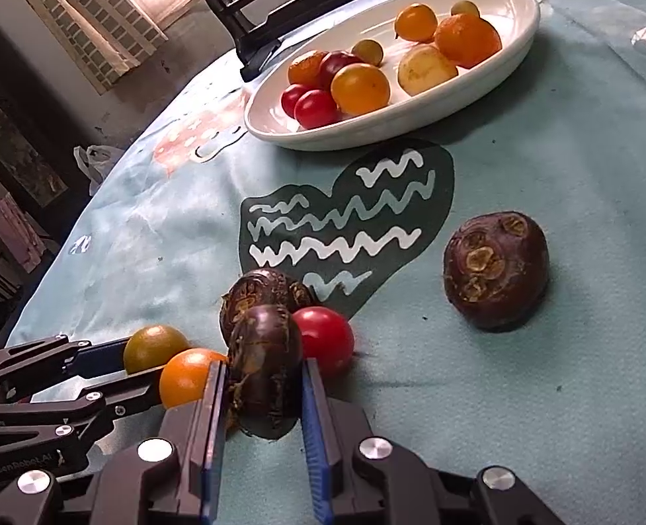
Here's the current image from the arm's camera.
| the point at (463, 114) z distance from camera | 0.227 m |
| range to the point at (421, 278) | 0.172 m |
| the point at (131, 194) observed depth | 0.462 m |
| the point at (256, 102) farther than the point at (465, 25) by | 0.127 m |
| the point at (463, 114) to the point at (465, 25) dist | 0.060 m |
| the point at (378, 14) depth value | 0.366 m |
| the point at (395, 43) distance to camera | 0.341 m |
